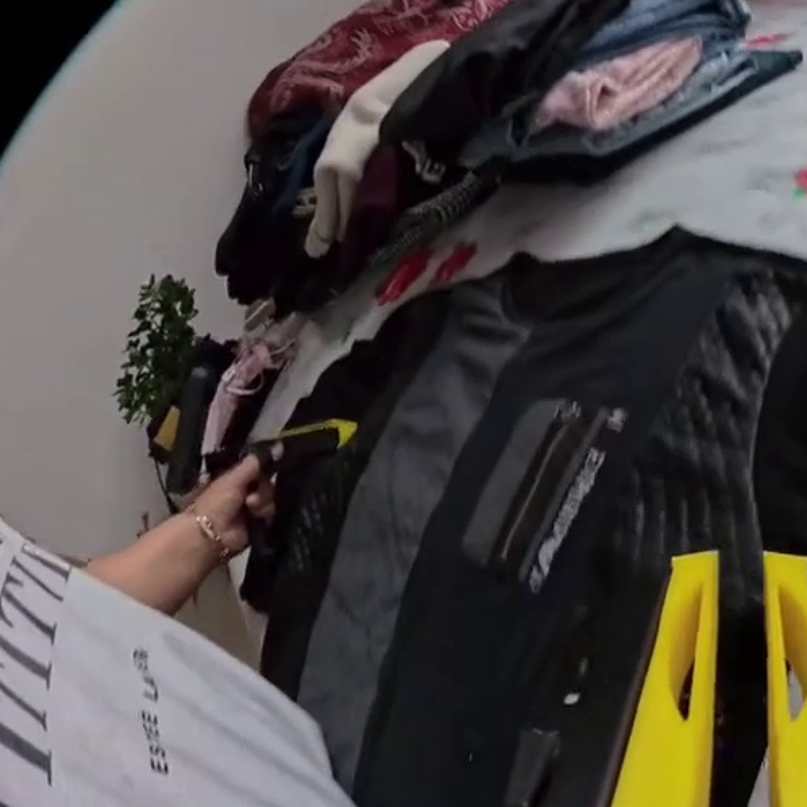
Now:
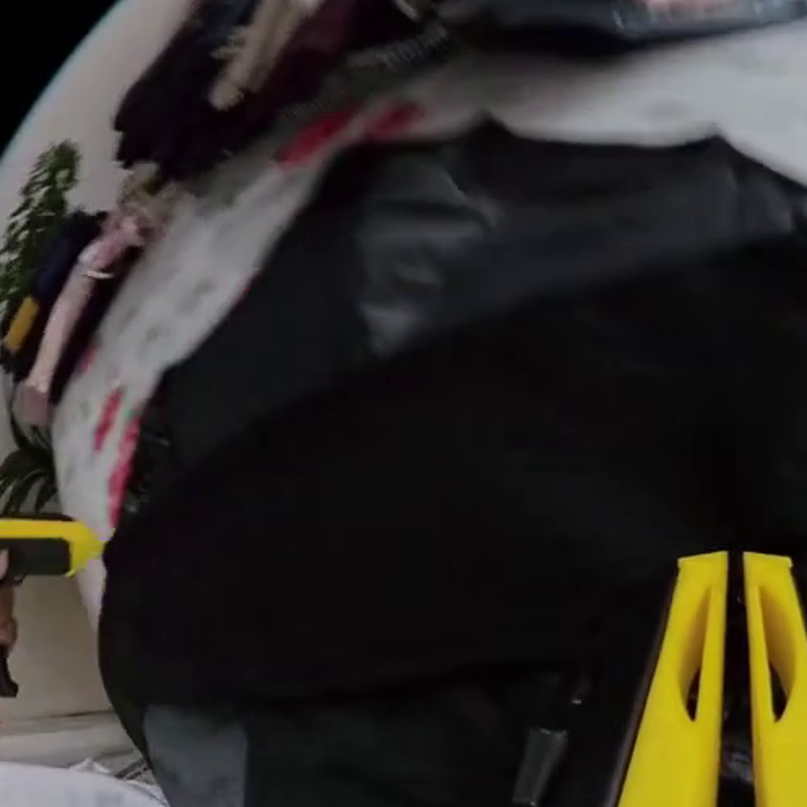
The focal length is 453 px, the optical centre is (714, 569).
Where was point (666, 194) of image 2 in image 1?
[645, 289]
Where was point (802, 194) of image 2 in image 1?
[754, 259]
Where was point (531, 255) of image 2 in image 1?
[551, 362]
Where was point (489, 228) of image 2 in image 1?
[522, 344]
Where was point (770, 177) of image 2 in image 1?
[725, 252]
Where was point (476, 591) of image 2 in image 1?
[512, 605]
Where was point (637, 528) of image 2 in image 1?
[610, 552]
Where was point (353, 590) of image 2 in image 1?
[439, 609]
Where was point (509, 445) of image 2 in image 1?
[534, 503]
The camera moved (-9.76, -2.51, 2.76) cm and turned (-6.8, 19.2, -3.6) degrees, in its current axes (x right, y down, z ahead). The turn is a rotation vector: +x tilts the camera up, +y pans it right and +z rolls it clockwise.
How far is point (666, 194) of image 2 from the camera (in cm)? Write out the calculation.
Same point in image 1: (645, 289)
Lens distortion: too large to triangulate
Estimated depth ≈ 20.8 cm
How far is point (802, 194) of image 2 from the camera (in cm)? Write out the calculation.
Same point in image 1: (754, 259)
Lens distortion: too large to triangulate
Estimated depth ≈ 21.4 cm
